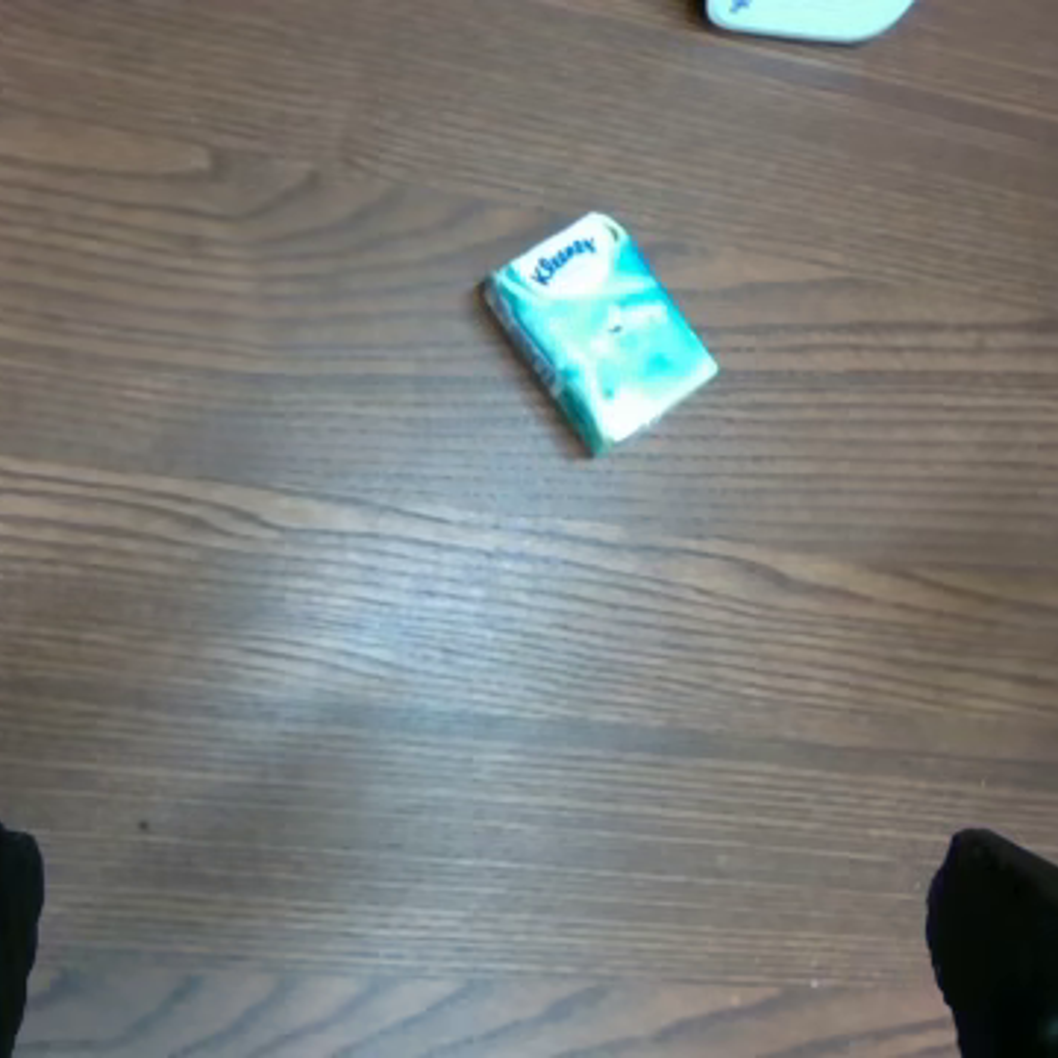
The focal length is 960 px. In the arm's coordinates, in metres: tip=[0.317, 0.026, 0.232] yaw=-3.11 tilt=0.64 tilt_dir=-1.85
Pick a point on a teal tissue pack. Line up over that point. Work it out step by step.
Teal tissue pack: at (603, 333)
Where the gripper would land: (317, 731)
Gap right in the image ≈ 0.092 m
Gap up in the image ≈ 0.139 m
Image right, in the arm's axes = (cos(yaw), sin(yaw)) = (cos(-3.11), sin(-3.11)) = (-1.000, -0.032)
Image up, in the arm's axes = (-sin(yaw), cos(yaw)) = (0.032, -1.000)
Move = gap right × image right + gap up × image up = 0.092 × (-1.000, -0.032) + 0.139 × (0.032, -1.000) = (-0.088, -0.142) m
Goal = tip + move = (0.317, 0.026) + (-0.088, -0.142) = (0.229, -0.116) m
Length of the move = √((-0.088)² + (-0.142)²) = 0.167 m
Already lined up (within 0.02 m)? 0.167 ≥ 0.02, so no
